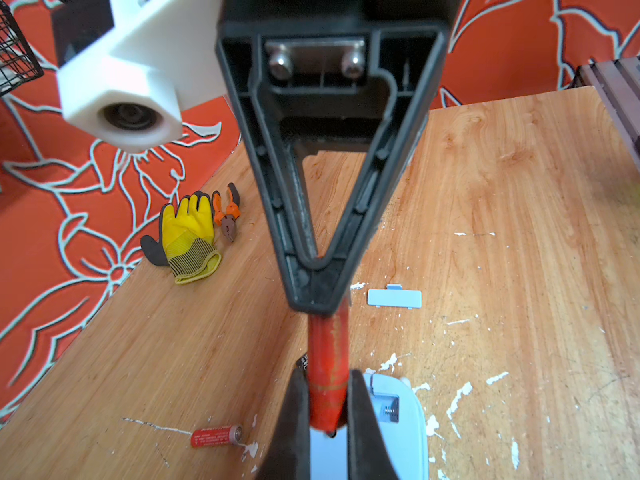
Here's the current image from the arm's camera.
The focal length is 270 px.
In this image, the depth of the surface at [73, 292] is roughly 18.3 inches.
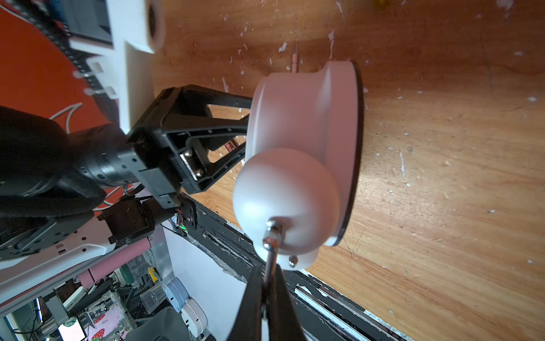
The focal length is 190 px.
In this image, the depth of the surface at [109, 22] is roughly 4.4 inches.
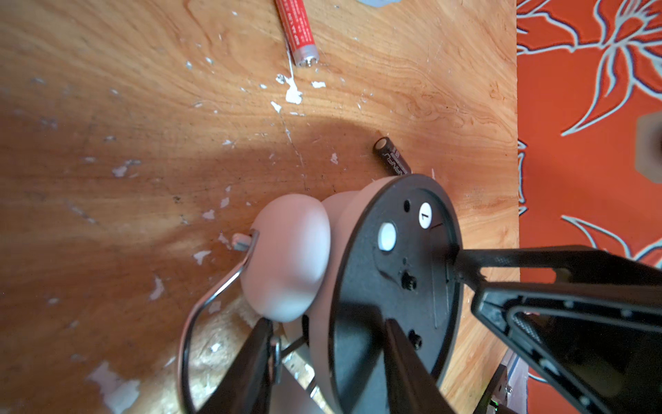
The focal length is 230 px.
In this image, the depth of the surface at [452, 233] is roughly 5.8 inches.
